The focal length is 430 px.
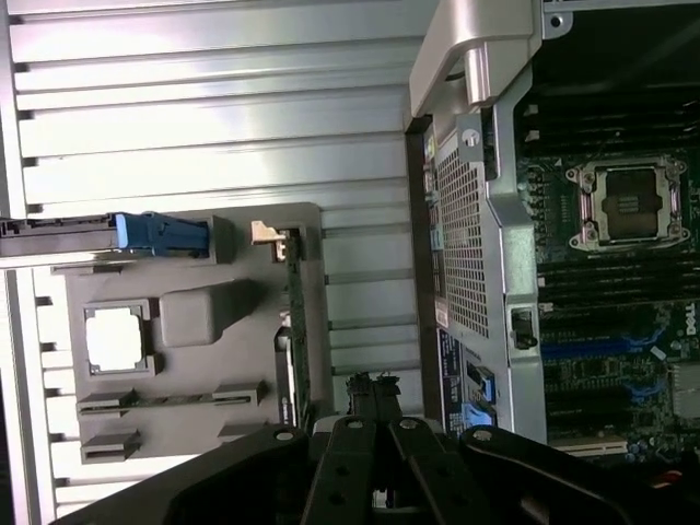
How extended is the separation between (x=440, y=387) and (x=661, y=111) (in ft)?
0.953

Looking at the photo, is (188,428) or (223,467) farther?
(188,428)

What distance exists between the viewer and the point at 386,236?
1.205 ft

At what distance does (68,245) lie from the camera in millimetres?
213

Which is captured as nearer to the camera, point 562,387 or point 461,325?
point 461,325

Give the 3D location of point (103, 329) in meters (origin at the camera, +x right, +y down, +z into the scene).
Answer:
(-0.199, 0.050, 0.347)

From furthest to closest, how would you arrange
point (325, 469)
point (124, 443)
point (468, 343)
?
point (124, 443) > point (468, 343) > point (325, 469)

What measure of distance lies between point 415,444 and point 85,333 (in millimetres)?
340

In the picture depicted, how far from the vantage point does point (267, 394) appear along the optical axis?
1.201 ft

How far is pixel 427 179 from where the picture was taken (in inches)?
13.35

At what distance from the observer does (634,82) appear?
0.335 m

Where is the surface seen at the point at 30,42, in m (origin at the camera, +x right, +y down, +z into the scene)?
(-0.272, -0.193, 0.364)

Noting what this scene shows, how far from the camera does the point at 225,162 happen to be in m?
0.366

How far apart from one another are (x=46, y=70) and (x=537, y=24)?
38.8cm

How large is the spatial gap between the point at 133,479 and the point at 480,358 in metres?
0.321

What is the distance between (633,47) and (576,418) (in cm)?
27.9

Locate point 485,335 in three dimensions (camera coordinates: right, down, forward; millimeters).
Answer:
(75, 37, 236)

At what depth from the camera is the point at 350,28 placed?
36.1cm

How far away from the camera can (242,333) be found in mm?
365

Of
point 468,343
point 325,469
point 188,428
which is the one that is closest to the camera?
point 325,469

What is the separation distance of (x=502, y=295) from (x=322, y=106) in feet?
0.782

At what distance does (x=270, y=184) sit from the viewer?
36.6cm

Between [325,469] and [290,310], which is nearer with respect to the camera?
[325,469]
